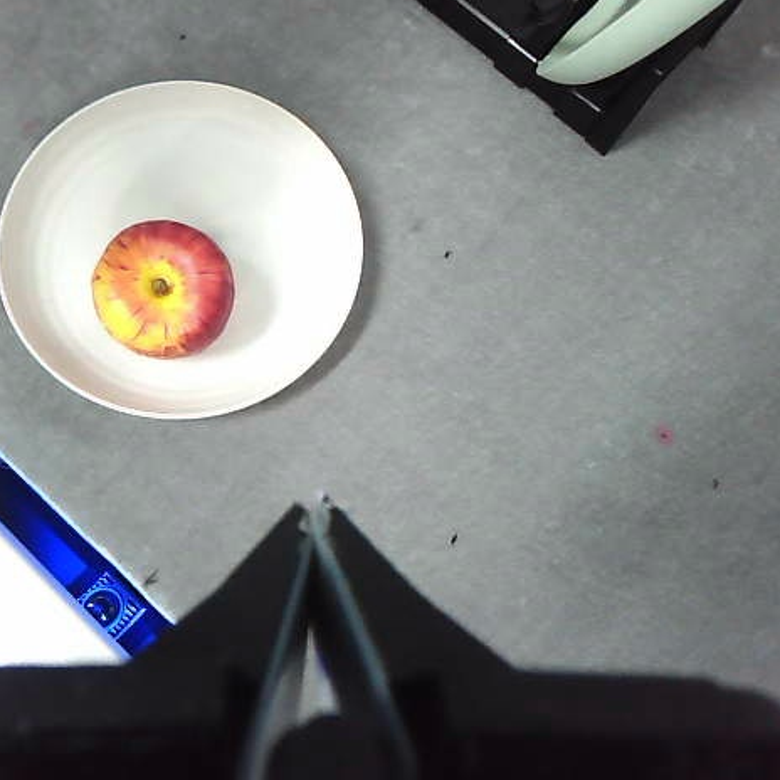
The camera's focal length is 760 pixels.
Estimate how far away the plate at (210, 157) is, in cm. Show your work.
True size ≈ 19.8 cm
Edges: (179, 81), (179, 417)
Apparent size = 417 - 81 = 336 px
Depth = focal length · true size / apparent size = 760 · 19.8 / 336 = 44.8 cm
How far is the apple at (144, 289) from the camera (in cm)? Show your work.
True size ≈ 6.8 cm
Edges: (93, 289), (232, 289)
Apparent size = 232 - 93 = 139 px
Depth = focal length · true size / apparent size = 760 · 6.8 / 139 = 37.2 cm
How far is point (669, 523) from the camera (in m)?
0.412
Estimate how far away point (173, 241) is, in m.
0.374
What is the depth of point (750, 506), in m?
0.415
